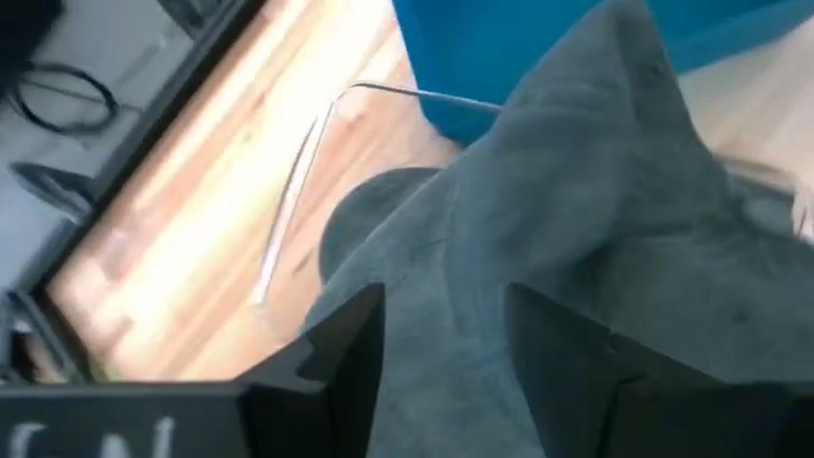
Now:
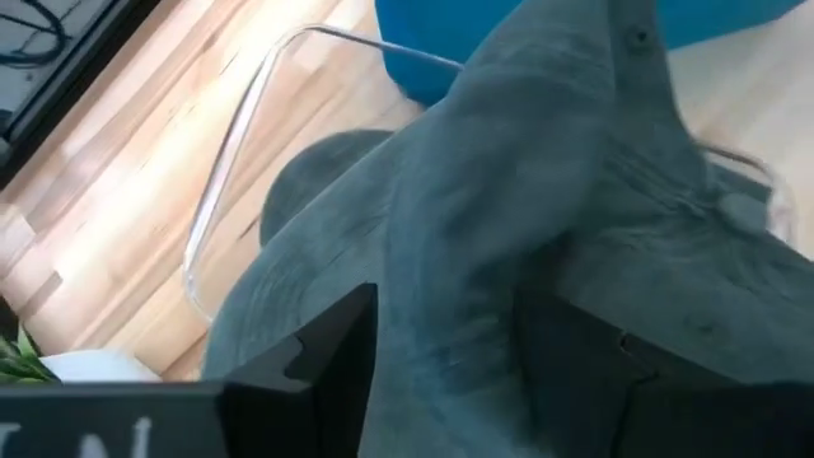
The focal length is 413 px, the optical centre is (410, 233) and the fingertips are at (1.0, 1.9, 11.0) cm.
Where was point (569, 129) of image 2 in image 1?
[598, 155]
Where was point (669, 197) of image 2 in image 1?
[695, 207]
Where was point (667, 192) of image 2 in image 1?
[692, 202]
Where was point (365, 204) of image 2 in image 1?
[423, 232]
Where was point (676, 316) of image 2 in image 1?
[712, 310]
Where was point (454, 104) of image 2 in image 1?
[498, 141]
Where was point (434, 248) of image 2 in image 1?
[490, 264]
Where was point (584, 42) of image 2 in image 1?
[603, 81]
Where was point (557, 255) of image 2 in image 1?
[596, 263]
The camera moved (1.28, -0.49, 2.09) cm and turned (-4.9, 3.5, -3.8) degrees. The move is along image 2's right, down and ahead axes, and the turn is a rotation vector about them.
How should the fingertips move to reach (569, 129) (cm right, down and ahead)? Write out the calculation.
Same point in image 1: (598, 155)
Lens distortion: small, but there's too little parallax to triangulate reliably
Depth ≈ 11.6 cm
Right of the camera = (x − centre x) × depth / focal length = (569 − 410) × 11.6 / 413 = 4.5 cm
Down from the camera = (y − centre y) × depth / focal length = (129 − 233) × 11.6 / 413 = -2.9 cm
Offset = (right, down, depth) − fingertips = (4.5, -2.9, 11.6) − (1.0, 1.9, 11.0) = (3.5, -4.8, 0.6) cm
Would the fingertips close on that exact spot? no
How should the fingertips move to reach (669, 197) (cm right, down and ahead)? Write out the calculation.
Same point in image 1: (695, 207)
Lens distortion: small
With the camera's turn undone = (695, 207) rotated by (4.9, -3.5, 3.8) degrees = (663, 191)
Disparity in x = 663 − 669 = -6 px, too small to triangulate
Depth ≈ 13.6 cm
Right of the camera = (x − centre x) × depth / focal length = (669 − 410) × 13.6 / 413 = 8.5 cm
Down from the camera = (y − centre y) × depth / focal length = (197 − 233) × 13.6 / 413 = -1.2 cm
Offset = (right, down, depth) − fingertips = (8.5, -1.2, 13.6) − (1.0, 1.9, 11.0) = (7.5, -3.1, 2.6) cm
Would the fingertips close on that exact spot? no
